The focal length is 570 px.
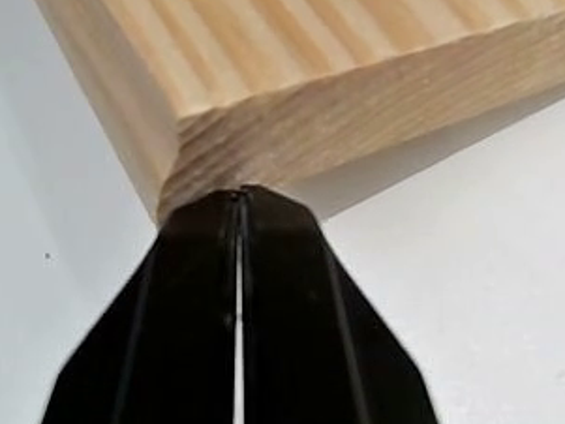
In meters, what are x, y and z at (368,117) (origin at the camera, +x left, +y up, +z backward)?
(-0.016, 0.018, -0.106)

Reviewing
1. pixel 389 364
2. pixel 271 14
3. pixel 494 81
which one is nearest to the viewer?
pixel 389 364

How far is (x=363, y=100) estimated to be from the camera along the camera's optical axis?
100mm

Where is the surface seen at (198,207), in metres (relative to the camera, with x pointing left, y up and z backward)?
(0.013, 0.001, -0.088)

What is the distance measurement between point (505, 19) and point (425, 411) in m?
0.075

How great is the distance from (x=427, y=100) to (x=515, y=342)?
0.181 ft

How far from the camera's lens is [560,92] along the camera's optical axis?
15.0cm

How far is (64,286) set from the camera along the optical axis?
5.42 inches

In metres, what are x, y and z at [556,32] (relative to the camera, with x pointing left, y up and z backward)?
(-0.055, 0.036, -0.116)

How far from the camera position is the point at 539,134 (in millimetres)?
146

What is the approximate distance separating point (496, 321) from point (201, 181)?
0.075 metres

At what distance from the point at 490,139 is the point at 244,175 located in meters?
0.077

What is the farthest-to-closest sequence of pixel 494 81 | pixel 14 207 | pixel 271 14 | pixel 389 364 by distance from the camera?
pixel 14 207, pixel 494 81, pixel 271 14, pixel 389 364

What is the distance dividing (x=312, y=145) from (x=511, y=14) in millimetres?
45

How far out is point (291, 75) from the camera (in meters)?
0.088

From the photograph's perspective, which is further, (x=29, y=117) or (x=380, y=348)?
(x=29, y=117)

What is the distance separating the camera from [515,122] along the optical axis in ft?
0.486

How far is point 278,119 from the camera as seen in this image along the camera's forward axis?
0.300ft

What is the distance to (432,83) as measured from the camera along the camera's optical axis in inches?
4.25

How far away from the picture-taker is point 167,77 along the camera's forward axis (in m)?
0.083

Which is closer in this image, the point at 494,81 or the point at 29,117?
the point at 494,81

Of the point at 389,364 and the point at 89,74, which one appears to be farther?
the point at 89,74

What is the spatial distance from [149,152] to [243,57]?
0.022 m
